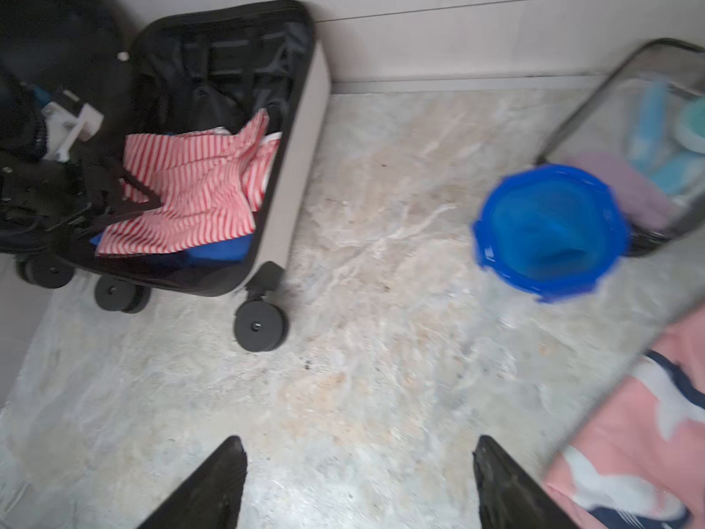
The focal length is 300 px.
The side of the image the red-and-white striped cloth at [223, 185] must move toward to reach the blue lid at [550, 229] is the right.
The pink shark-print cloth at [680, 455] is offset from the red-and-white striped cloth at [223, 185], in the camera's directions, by 45 cm right, 26 cm down and 11 cm back.
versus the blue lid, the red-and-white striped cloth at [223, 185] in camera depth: farther
